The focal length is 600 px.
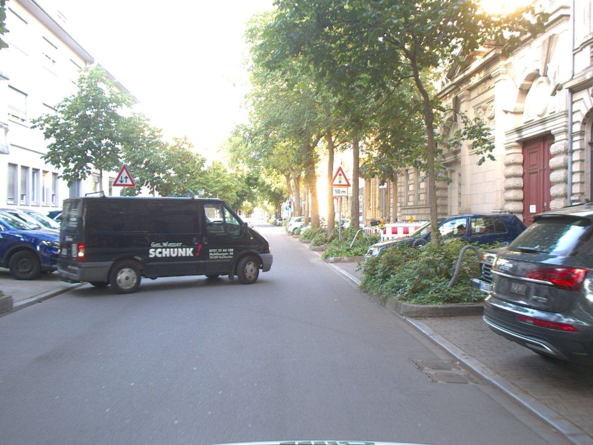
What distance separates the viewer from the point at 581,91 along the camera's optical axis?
54.4 feet

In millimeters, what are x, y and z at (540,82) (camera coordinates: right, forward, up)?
(7928, 19454, 4327)

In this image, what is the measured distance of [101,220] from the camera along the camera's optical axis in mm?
12182

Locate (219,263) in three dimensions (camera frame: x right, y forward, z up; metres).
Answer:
(-1.75, 13.64, -0.88)

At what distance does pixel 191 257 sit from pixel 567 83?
453 inches

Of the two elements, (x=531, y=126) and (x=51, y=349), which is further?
(x=531, y=126)

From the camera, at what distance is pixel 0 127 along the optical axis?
74.1ft

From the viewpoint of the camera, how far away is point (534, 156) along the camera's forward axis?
2015cm

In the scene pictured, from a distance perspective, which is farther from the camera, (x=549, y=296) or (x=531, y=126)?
(x=531, y=126)

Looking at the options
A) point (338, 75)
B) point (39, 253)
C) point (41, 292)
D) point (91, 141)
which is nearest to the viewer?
point (338, 75)

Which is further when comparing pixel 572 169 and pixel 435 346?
pixel 572 169

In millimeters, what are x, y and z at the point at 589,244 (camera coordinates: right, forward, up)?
(2534, 5172, -178)

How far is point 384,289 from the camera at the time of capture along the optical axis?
11.2 metres

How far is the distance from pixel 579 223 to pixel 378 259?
25.1 ft

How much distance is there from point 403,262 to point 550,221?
6.75 metres

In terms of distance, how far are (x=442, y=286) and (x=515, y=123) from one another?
512 inches

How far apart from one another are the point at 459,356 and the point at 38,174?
89.2 ft

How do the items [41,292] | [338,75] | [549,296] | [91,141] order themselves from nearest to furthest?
[549,296] < [338,75] < [41,292] < [91,141]

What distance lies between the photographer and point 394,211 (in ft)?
131

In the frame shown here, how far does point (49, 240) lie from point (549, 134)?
14956 millimetres

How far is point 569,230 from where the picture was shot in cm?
544

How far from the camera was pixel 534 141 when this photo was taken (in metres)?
20.1

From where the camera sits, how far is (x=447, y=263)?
34.9 feet
